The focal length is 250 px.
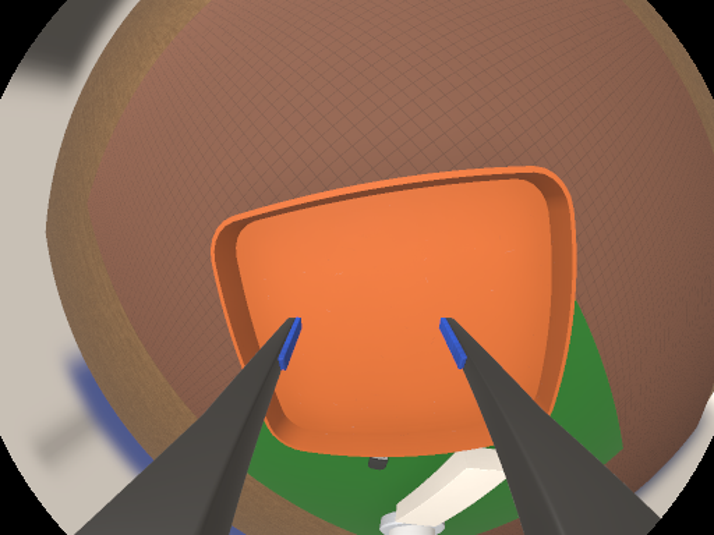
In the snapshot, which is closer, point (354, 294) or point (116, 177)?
point (354, 294)

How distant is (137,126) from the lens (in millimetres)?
174

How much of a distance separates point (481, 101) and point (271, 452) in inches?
14.84

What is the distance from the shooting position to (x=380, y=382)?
164 millimetres

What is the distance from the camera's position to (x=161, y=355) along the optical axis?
0.222m

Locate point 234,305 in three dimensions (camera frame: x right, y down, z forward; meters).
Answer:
(-0.086, 0.027, 0.158)

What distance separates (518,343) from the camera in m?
0.140

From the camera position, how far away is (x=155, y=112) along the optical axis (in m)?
0.166

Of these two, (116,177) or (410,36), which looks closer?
(410,36)

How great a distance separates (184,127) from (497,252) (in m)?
0.275

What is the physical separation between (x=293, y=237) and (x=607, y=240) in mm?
235

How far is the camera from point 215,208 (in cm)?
16.8

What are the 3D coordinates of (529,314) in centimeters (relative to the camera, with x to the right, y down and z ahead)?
(11.6, 3.1, 13.5)

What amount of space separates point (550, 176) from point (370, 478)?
30.5 cm

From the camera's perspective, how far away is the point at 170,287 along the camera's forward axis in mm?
195

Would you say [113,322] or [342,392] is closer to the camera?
[342,392]

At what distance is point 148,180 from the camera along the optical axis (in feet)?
0.591
